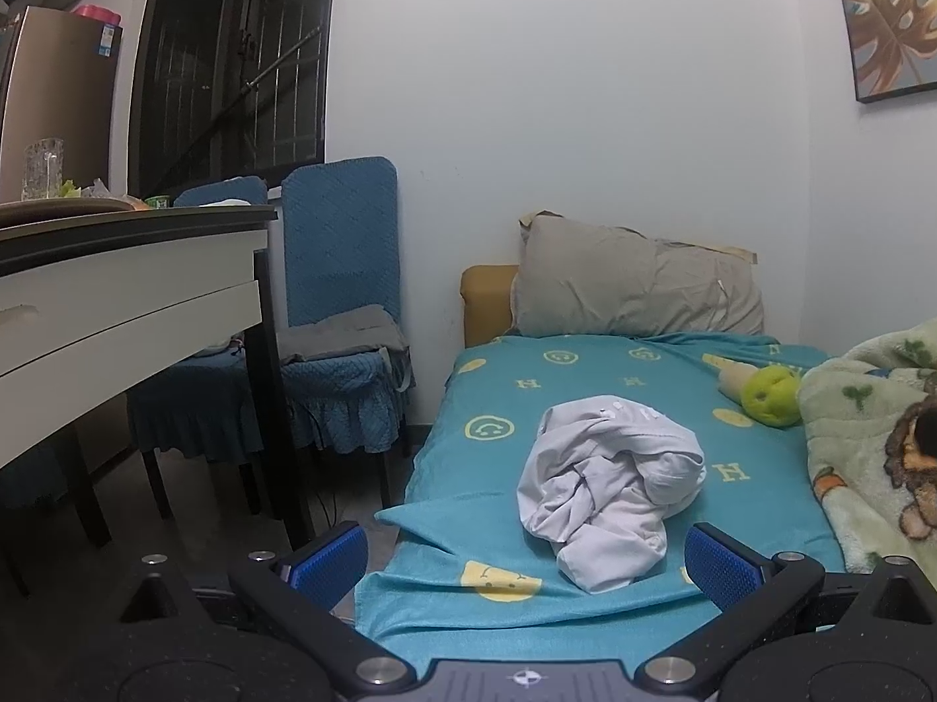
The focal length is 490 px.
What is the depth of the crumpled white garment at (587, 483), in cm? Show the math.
True size ≈ 14.6 cm
Edges: (530, 452), (664, 525)
Size in the image = sqrt((664 - 530)^2 + (525 - 452)^2) = 153 px
Depth = focal length * true size / size in the image = 490 * 14.6 / 153 = 46.8 cm
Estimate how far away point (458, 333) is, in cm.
145.8
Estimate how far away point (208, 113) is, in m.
1.23
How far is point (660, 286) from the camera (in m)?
1.21
